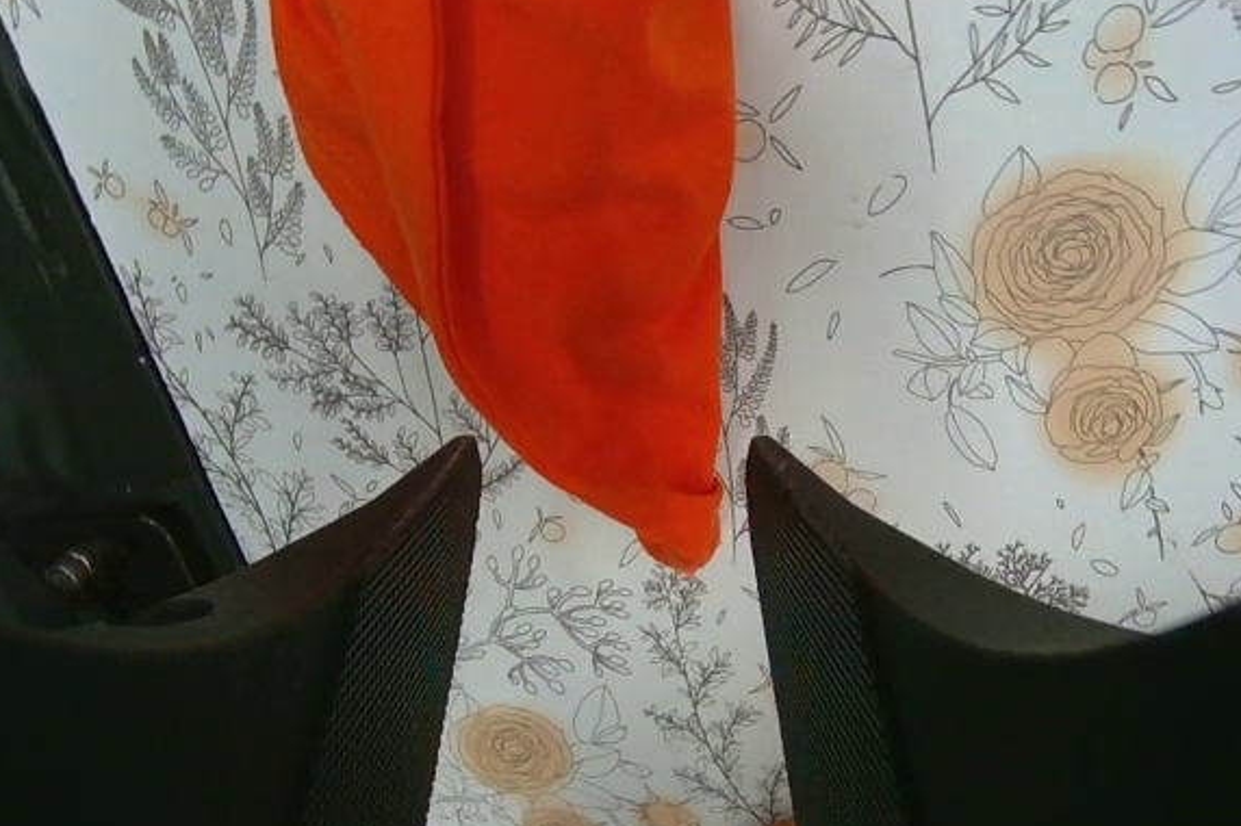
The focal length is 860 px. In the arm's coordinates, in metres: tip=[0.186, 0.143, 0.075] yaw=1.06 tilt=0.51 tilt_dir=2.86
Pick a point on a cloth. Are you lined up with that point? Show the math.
Cloth: at (504, 33)
Where the gripper would land: (639, 360)
Gap right in the image ~ -0.023 m
Gap up in the image ~ 0.068 m
Image right, in the arm's axes = (cos(yaw), sin(yaw)) = (cos(1.06), sin(1.06)) = (0.489, 0.872)
Image up, in the arm's axes = (-sin(yaw), cos(yaw)) = (-0.872, 0.489)
Move = gap right * image right + gap up * image up = -0.023 * (0.489, 0.872) + 0.068 * (-0.872, 0.489) = (-0.071, 0.013) m
Goal = tip + move = (0.186, 0.143) + (-0.071, 0.013) = (0.115, 0.156) m
Length of the move = sqrt((-0.071)**2 + 0.013**2) = 0.072 m
Lined up (within 0.02 m)? 0.072 >= 0.02, so no
